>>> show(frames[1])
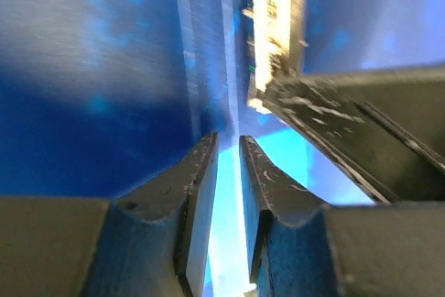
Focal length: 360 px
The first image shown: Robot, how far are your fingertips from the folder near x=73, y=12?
About 76 mm.
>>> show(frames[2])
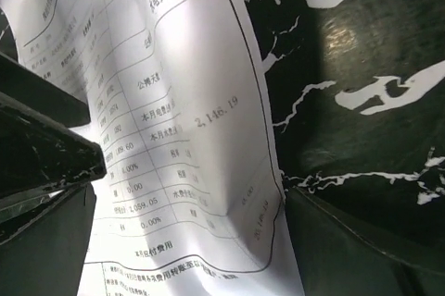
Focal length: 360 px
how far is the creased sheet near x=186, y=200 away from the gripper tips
About 16 mm.
